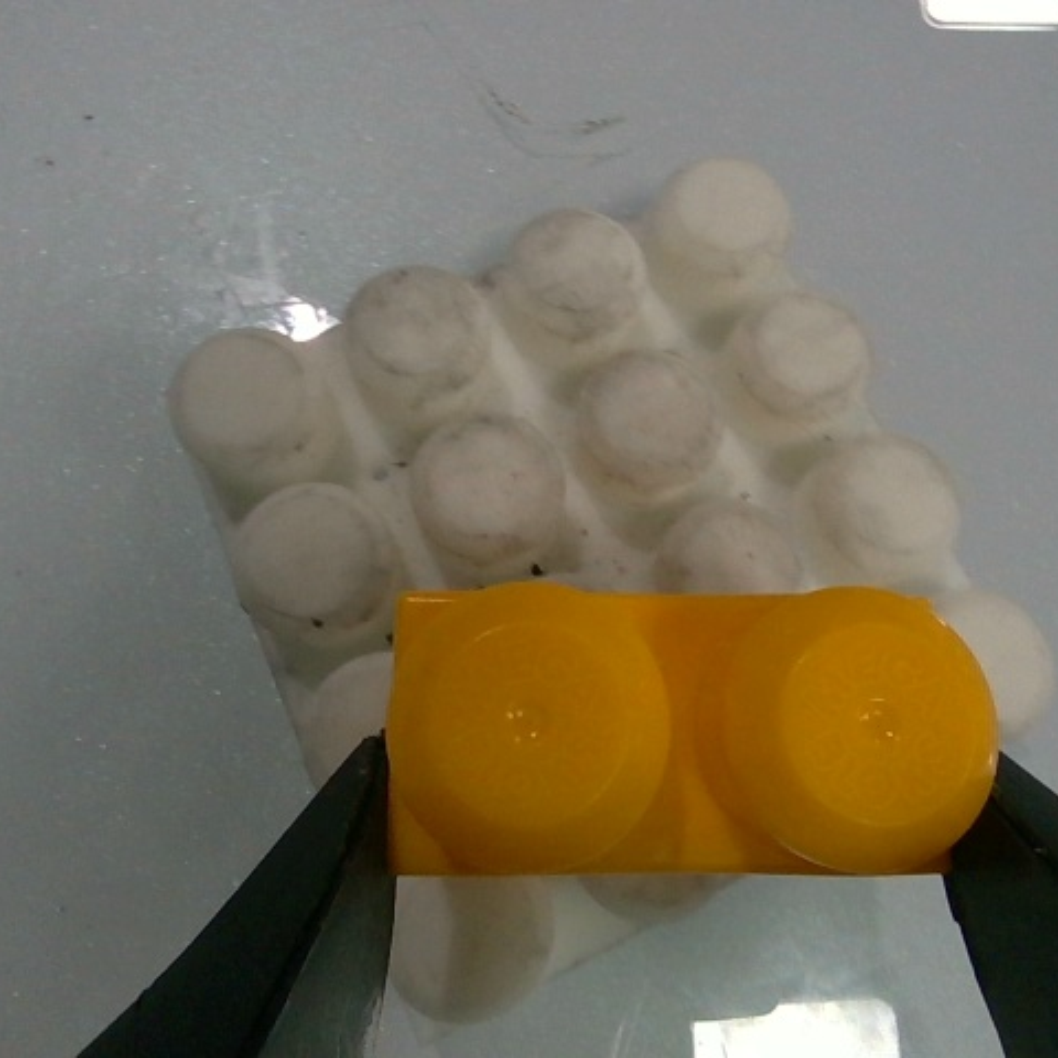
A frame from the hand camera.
the yellow block real-world length: 5.8 cm
the yellow block grip opening: 2.8 cm
